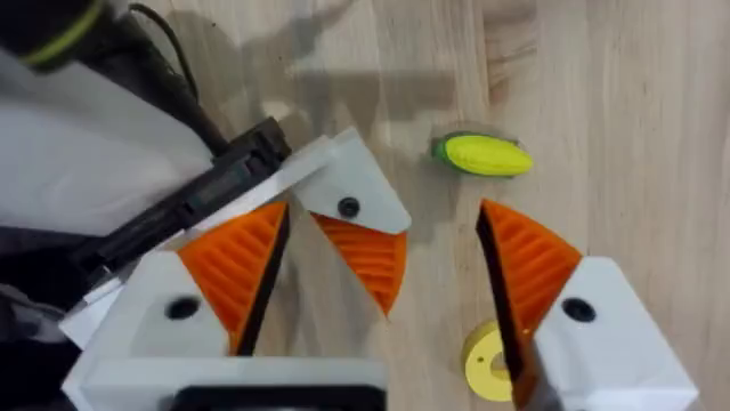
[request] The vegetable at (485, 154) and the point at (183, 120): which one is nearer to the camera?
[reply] The point at (183, 120).
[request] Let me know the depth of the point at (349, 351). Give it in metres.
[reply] 0.424m.
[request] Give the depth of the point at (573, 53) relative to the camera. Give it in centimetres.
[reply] 37.3cm.
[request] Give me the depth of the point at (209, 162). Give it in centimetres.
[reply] 18.0cm.
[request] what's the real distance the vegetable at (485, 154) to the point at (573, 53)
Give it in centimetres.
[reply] 12.6cm.
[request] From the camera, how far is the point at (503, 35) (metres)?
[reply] 0.363m.
